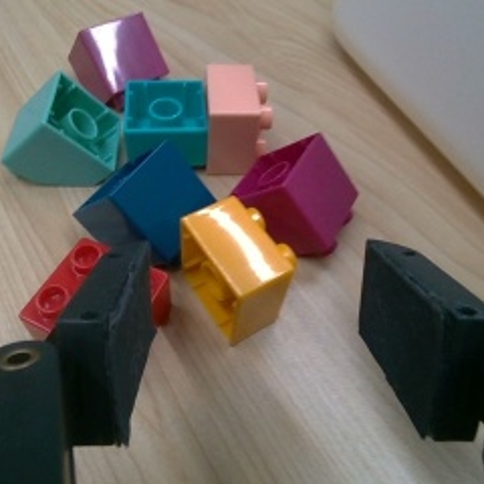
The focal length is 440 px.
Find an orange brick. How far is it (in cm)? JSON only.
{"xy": [234, 269], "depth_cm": 12.0}
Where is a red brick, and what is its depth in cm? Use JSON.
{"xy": [67, 279], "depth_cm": 12.7}
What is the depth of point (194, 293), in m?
0.148
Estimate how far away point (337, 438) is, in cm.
12.5
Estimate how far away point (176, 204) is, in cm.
14.7
